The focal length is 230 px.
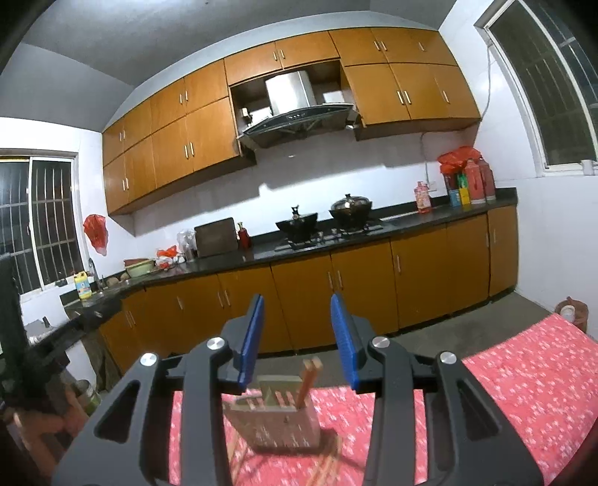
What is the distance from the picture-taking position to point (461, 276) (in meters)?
1.278

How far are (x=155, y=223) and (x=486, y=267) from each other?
3.014 meters

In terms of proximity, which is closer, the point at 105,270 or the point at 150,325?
the point at 150,325

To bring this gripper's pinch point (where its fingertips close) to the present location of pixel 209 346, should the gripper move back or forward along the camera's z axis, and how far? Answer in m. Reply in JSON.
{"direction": "back", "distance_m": 0.051}

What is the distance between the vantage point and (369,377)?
0.069m

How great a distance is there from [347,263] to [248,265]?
2.007ft

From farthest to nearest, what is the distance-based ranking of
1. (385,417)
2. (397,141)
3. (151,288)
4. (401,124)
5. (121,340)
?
(397,141) → (151,288) → (401,124) → (121,340) → (385,417)

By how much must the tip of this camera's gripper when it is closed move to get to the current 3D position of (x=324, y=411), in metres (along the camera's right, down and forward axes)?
(0.048, 0.282, 0.220)

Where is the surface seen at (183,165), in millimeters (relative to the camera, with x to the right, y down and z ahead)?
(-905, -619, 1577)

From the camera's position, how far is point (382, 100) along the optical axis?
1346 mm

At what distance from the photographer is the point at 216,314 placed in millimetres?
1509

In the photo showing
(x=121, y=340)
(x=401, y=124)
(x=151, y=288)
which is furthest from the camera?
(x=151, y=288)

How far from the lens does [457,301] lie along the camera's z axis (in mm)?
1311

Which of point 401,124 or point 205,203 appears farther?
point 205,203

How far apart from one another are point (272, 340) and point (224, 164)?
4.410ft

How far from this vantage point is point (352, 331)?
9.2 centimetres

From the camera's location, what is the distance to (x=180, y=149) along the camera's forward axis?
1558 millimetres

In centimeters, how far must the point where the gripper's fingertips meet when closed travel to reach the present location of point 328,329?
142.9

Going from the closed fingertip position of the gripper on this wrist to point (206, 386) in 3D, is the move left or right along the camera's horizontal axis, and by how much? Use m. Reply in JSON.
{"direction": "left", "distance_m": 0.031}

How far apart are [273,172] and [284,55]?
102.0 centimetres

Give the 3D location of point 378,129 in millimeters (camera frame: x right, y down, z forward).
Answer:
(610, -868, 1516)

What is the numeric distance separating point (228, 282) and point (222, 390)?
1464 mm

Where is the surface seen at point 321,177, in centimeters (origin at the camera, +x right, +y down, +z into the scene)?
(19.7, -54.6, 183.9)

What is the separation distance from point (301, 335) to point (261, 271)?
20.36 inches

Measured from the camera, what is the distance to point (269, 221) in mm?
1941

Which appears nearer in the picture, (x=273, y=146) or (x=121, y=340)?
(x=121, y=340)

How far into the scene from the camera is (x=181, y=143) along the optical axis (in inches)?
60.98
